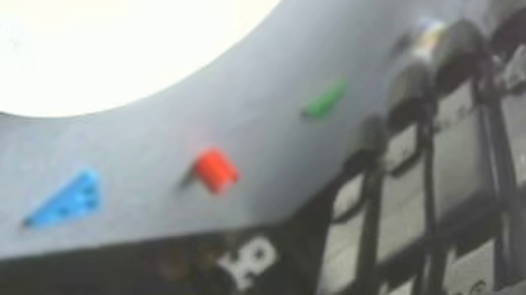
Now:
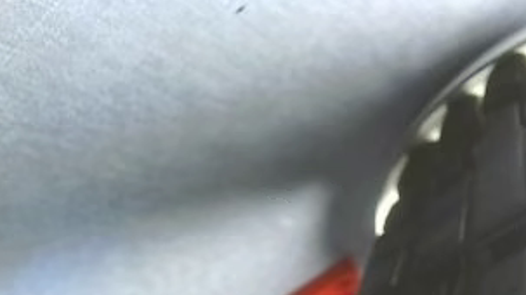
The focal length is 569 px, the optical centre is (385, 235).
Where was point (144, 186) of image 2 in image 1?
out of view
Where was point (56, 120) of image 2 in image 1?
out of view
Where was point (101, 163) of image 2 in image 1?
out of view
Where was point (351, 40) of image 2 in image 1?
out of view
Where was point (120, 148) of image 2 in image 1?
out of view
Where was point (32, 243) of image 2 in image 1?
out of view
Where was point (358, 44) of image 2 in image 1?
out of view
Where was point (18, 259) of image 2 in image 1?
out of view
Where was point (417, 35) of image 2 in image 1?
out of view
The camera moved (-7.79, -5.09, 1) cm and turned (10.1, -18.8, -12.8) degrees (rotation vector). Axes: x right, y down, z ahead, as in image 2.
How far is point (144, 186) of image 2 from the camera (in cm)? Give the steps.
Same point in image 1: out of view, so can't triangulate
Depth by eye ≈ 16.0 cm
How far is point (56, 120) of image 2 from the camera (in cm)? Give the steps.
Same point in image 1: out of view, so can't triangulate
Depth by eye ≈ 12.3 cm
